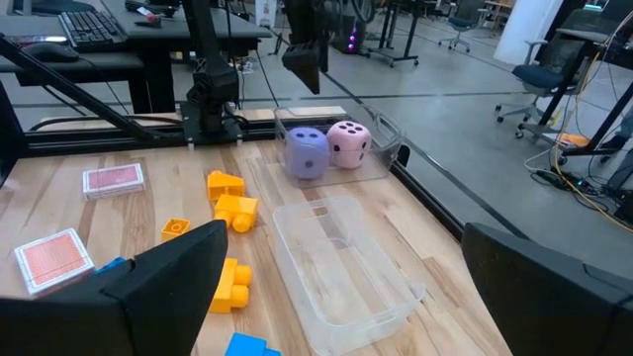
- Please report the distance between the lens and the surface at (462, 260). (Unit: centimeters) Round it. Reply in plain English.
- From the lens, the surface at (462, 260) is about 54 centimetres away.
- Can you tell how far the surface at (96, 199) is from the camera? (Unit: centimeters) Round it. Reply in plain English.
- The surface at (96, 199) lies at roughly 55 centimetres from the camera.
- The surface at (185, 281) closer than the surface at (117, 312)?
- no
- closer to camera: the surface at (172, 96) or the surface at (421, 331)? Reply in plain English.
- Of the surface at (421, 331) and the surface at (172, 96), the one nearer the lens is the surface at (421, 331).
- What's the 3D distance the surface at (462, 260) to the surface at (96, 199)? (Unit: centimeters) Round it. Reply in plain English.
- Measured point to point, the surface at (462, 260) and the surface at (96, 199) are 63 centimetres apart.
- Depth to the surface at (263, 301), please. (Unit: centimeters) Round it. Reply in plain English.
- The surface at (263, 301) sits 43 centimetres from the camera.
